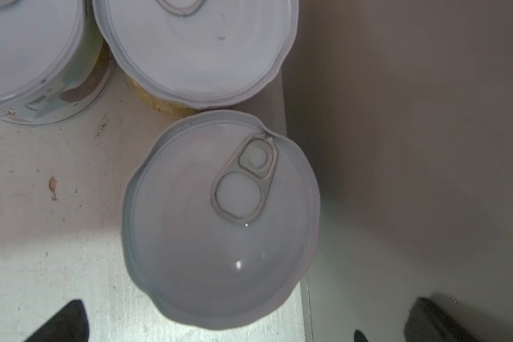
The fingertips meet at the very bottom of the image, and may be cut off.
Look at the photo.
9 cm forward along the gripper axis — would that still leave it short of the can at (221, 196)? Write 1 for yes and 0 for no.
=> 0
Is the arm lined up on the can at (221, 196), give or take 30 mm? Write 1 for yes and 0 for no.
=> 1
